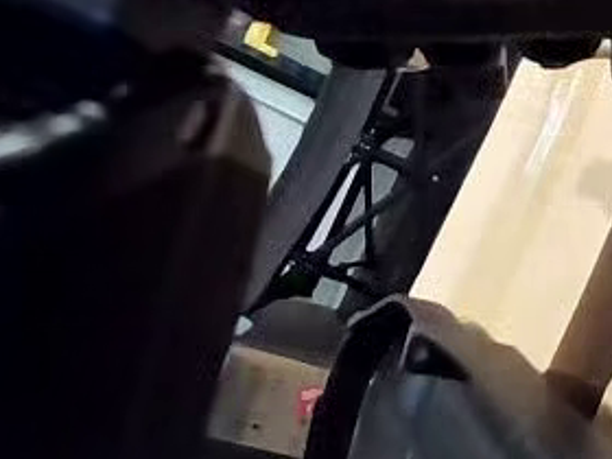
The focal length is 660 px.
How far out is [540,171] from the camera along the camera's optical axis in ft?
0.84

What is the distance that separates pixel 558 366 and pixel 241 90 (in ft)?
0.58

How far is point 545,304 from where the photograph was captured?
0.725 ft

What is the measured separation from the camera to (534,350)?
219mm

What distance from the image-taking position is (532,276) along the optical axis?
0.23 meters

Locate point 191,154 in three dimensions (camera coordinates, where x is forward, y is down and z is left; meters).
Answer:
(0.061, -0.007, 0.010)

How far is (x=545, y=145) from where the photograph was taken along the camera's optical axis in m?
0.26

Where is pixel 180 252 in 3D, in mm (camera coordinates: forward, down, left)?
(63, 2, 11)

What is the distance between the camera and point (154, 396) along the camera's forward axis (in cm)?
6.7

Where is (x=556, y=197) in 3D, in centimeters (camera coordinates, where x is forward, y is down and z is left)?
(23.9, -1.1, -9.4)

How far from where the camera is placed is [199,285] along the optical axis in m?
0.07

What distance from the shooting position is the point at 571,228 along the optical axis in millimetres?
222

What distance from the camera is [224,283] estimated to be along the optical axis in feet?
0.23
